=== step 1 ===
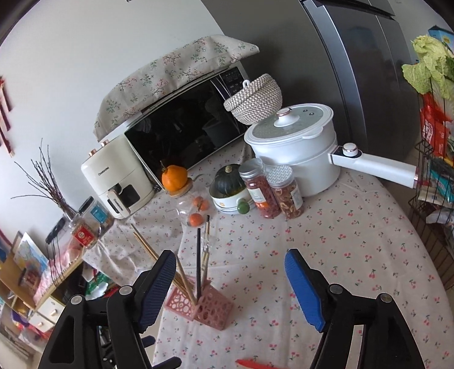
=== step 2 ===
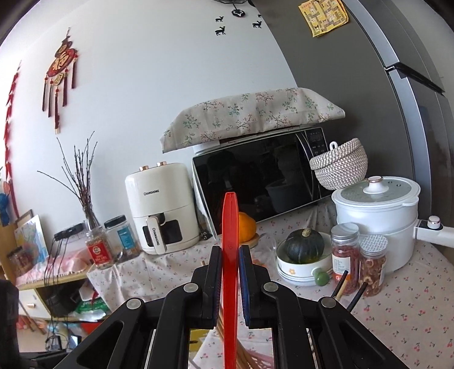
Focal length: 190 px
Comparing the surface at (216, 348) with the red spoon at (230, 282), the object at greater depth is the surface at (216, 348).
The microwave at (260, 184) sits 56 cm from the camera.
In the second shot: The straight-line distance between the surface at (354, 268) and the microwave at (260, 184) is 36 cm.
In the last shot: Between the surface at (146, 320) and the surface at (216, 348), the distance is 32 cm.
